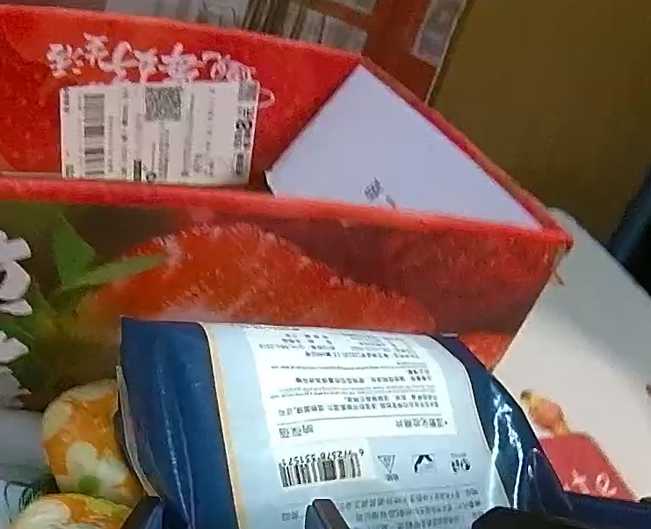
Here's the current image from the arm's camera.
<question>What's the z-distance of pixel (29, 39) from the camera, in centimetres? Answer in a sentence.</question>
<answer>The estimated depth of pixel (29, 39) from the camera is 34.9 centimetres.</answer>
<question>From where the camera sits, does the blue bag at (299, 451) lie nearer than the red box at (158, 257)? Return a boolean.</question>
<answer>true</answer>
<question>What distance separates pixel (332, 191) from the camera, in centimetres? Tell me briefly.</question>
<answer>The z-distance from the camera to pixel (332, 191) is 41.8 centimetres.</answer>
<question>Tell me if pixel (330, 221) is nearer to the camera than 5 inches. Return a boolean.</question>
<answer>false</answer>
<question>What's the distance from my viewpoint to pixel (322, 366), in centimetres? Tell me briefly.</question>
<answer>The distance from the camera to pixel (322, 366) is 19.7 centimetres.</answer>
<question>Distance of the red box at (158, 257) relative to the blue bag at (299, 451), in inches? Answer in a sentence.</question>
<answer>The direct distance between the blue bag at (299, 451) and the red box at (158, 257) works out to 3.1 inches.</answer>
